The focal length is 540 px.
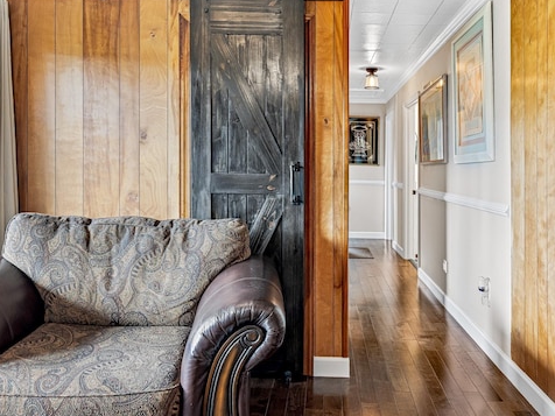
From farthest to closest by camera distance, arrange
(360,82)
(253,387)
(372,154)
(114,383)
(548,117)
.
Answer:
(372,154)
(360,82)
(253,387)
(548,117)
(114,383)

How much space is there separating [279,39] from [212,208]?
102cm

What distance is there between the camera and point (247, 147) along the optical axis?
3.03m

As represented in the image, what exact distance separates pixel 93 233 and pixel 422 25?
313cm

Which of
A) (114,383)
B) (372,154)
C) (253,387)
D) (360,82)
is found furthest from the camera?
(372,154)

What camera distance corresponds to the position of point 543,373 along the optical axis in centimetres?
252

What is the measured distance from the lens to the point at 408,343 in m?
3.65

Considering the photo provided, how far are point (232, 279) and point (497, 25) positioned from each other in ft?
7.53

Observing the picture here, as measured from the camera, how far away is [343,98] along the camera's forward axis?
9.94 feet

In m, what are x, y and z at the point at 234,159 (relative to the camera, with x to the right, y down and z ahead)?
(-0.24, -0.28, 3.04)

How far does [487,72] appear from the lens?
328cm

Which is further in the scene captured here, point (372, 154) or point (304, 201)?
point (372, 154)

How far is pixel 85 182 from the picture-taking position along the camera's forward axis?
322 cm

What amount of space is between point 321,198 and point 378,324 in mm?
1482

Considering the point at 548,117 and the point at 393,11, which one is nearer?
the point at 548,117

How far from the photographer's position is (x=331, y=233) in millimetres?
3093

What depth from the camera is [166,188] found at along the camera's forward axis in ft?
10.4

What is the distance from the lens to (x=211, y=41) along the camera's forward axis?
9.92 ft

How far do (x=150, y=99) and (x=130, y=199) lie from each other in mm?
597

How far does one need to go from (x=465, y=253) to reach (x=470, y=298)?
0.34m

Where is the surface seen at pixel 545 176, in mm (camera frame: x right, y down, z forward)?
(1285, -150, 2493)

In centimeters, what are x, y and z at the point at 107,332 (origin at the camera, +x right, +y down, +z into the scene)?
(-69, 51, 225)
